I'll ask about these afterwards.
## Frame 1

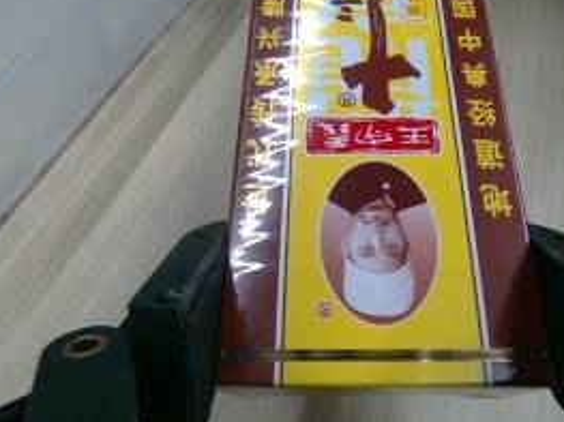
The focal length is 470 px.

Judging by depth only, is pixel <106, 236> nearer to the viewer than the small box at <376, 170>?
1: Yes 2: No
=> 2
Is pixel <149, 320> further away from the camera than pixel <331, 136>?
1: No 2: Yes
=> 1
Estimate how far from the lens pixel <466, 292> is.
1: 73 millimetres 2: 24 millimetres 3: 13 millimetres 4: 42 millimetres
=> 1
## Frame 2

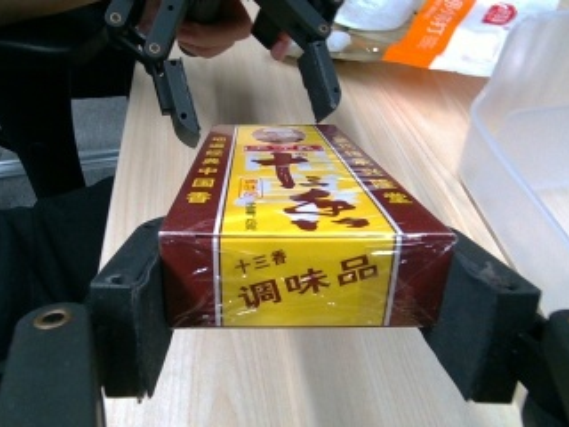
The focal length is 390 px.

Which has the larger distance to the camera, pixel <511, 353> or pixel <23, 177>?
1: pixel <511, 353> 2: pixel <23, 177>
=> 2
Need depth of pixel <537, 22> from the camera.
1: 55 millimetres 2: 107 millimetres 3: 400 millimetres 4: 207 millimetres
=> 4
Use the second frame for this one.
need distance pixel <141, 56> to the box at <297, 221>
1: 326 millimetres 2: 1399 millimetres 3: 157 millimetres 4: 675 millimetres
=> 3
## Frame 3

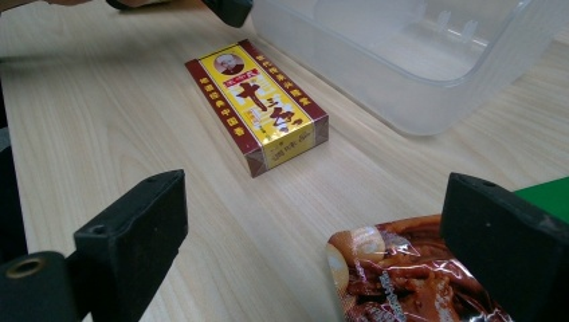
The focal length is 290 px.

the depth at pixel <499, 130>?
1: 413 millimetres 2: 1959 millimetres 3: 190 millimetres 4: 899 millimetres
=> 3
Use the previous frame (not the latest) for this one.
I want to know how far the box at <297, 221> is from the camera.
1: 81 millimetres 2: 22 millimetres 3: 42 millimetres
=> 1
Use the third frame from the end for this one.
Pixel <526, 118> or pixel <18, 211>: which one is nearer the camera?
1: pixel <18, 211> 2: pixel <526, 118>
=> 1
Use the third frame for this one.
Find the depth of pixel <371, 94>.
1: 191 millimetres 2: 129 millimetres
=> 1
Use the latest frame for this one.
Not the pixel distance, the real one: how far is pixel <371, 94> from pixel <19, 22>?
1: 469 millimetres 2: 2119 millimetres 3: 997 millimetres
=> 1
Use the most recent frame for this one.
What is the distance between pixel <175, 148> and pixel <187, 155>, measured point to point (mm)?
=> 13 millimetres
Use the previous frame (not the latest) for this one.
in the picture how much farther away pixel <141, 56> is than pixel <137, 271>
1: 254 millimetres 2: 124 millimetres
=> 2
